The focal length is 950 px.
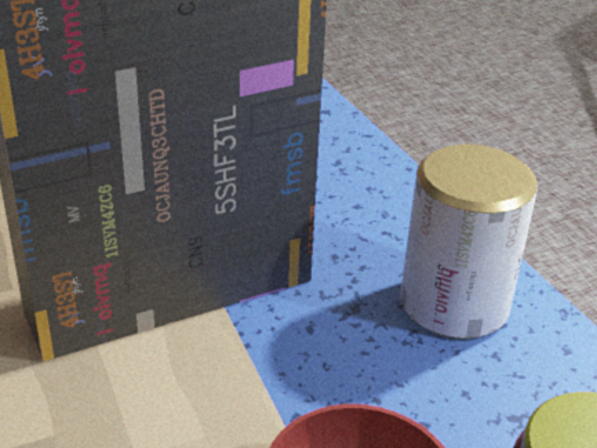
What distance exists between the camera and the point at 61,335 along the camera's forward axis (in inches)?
23.36

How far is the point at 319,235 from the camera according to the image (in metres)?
0.72

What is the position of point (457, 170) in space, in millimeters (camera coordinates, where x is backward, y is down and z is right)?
(-596, -34, 98)

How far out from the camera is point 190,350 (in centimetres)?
61.3

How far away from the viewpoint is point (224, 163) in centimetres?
57.9

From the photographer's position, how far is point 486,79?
7.530 ft

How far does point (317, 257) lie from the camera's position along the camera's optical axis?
2.289ft

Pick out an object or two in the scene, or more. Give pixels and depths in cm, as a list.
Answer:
- can (466, 239): 58.0 cm

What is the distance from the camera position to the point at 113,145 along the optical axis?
53.4 centimetres

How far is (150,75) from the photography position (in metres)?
0.52
